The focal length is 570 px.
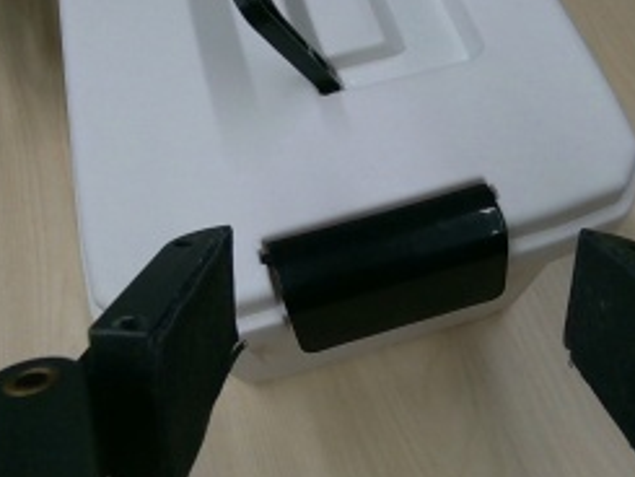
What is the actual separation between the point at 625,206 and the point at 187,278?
0.145 metres

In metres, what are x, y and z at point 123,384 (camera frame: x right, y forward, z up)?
(-0.023, 0.069, -0.018)

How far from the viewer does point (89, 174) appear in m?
0.178

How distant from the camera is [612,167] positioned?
164mm

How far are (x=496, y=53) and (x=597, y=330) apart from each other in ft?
0.404

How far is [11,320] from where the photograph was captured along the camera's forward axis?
32.1 centimetres

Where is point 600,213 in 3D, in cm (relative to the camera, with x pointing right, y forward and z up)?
(8.7, 16.8, 0.8)

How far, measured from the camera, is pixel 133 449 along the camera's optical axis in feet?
0.237

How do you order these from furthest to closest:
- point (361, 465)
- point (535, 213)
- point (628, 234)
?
point (628, 234) > point (361, 465) > point (535, 213)

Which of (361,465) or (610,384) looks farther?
(361,465)

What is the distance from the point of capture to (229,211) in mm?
169

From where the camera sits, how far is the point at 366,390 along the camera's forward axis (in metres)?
0.286

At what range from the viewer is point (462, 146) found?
17.1 cm

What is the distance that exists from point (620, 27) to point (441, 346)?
253mm

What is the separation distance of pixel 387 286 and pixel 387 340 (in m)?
0.125

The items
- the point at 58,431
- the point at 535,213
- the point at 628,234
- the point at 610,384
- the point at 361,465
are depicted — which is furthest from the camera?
the point at 628,234

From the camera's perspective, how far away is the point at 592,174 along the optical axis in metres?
0.164

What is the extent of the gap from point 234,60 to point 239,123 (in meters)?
0.026

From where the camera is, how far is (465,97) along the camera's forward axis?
0.584 ft

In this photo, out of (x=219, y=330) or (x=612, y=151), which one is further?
(x=612, y=151)

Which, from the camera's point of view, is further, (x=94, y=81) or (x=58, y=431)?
(x=94, y=81)

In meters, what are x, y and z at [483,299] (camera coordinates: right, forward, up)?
(0.052, 0.173, -0.019)

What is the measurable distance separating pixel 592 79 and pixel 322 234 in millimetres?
102
